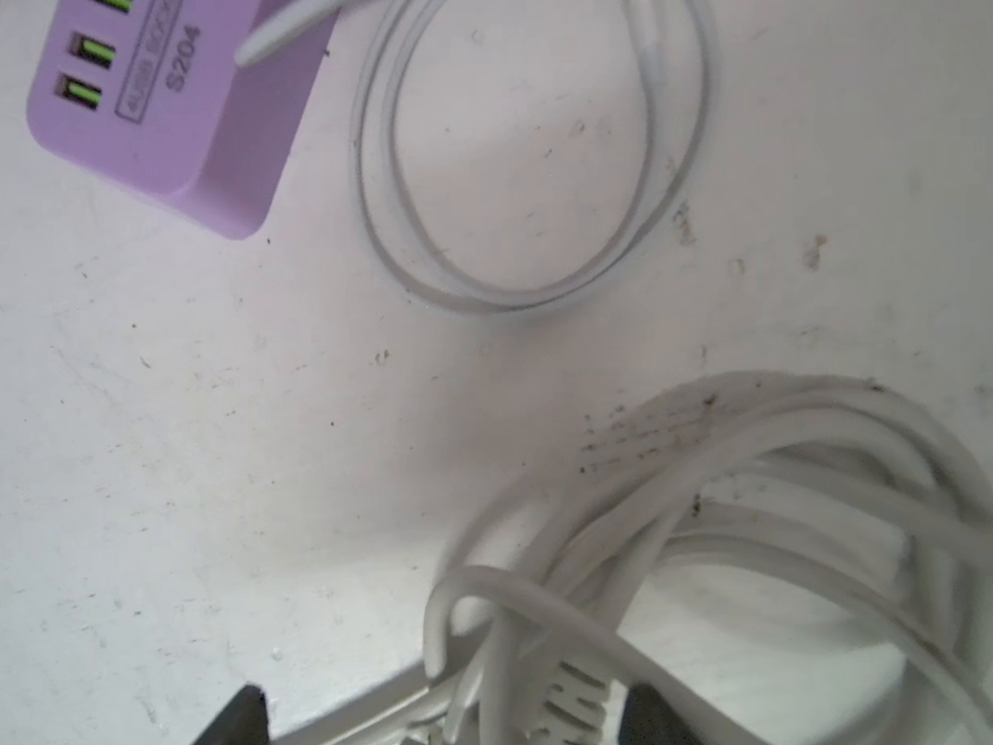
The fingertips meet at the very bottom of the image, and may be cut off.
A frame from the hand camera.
Q1. I need to know whether the white coil near x=762, y=531 is less than 40 mm from the hand's fingertips. Reply YES or NO.
A1. NO

Q2. What forward distance along the gripper's axis separates the fingertips from the purple USB socket block near x=174, y=76? Report lengths in millimeters.
A2. 80

Q3. Work out how far left or right the purple USB socket block near x=174, y=76 is from the claw. Report lengths in millimeters. Count left as positive.
A3. +61

Q4. Vertically, in the tool's frame, how far is it from the tool tip's line to the purple USB socket block near x=174, y=76? Report lengths in millimeters. Use signs: + is up.
A4. +95

